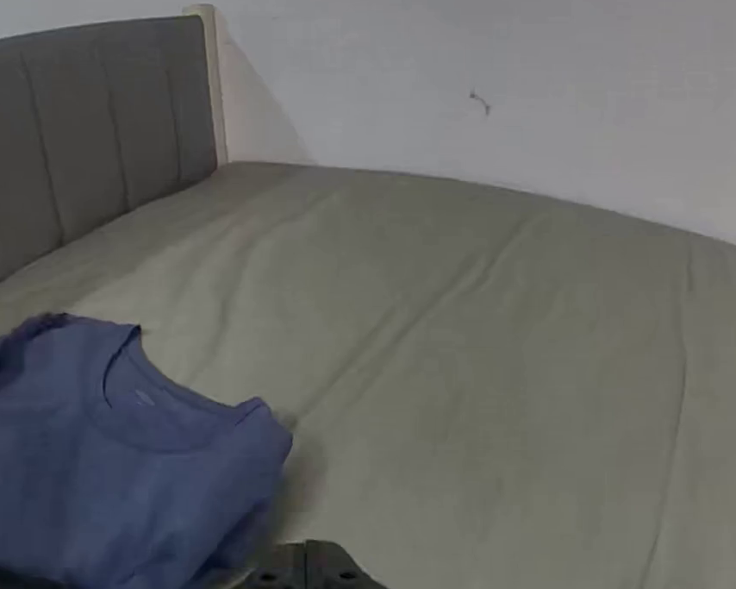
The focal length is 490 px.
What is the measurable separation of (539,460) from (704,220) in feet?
2.57

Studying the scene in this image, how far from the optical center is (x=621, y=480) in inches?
12.72

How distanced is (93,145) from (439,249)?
0.59 meters

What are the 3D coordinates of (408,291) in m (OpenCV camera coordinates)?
(0.046, -0.004, 0.557)

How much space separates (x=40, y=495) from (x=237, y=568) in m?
0.16

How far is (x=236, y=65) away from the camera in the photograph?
101.9 centimetres

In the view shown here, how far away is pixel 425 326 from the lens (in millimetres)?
495

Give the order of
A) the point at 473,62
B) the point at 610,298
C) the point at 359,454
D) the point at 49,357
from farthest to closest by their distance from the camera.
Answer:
1. the point at 473,62
2. the point at 610,298
3. the point at 49,357
4. the point at 359,454

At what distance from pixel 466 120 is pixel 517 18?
0.23 meters

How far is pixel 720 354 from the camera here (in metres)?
0.48

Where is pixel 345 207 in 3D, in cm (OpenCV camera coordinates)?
(-3.6, -14.5, 80.9)

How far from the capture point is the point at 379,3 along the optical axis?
86.6 centimetres

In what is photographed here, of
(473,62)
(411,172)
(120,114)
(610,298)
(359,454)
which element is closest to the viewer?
(359,454)

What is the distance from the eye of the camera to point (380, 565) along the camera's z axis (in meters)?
0.26

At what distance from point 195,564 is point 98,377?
0.24m

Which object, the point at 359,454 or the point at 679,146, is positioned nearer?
the point at 359,454

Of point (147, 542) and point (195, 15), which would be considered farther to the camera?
point (195, 15)

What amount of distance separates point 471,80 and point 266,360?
2.359 feet

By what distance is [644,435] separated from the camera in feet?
1.20

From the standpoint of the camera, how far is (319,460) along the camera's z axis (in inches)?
13.18

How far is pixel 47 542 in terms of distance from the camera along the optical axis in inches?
9.70

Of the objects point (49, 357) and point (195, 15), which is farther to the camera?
point (195, 15)

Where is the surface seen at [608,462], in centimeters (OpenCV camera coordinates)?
(19.1, 12.4, 33.9)
